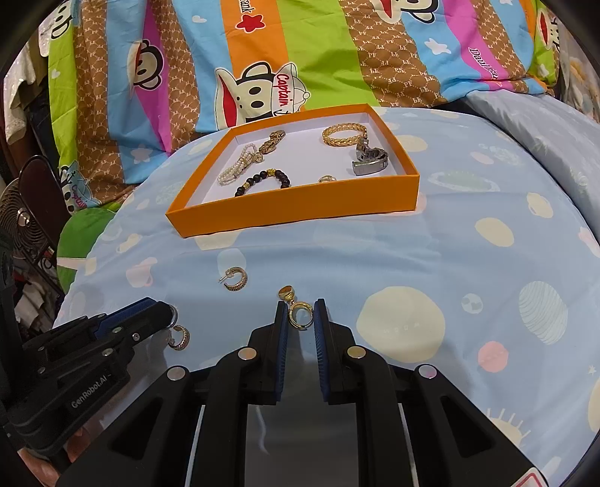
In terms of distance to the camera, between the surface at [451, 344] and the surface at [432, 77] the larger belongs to the surface at [432, 77].
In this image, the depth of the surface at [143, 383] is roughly five inches.
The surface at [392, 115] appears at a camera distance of twelve inches.
